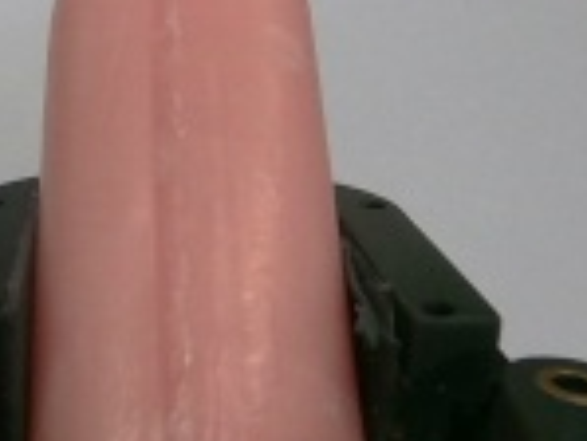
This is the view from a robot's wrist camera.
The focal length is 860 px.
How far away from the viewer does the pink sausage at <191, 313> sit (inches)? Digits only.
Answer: 3.2
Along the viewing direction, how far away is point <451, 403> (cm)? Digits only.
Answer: 8.4
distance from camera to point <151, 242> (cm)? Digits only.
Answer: 8.5
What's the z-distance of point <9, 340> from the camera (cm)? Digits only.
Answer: 7.6
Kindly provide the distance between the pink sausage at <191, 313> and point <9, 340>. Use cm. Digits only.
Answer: 1.8
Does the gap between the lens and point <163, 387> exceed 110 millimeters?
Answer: no
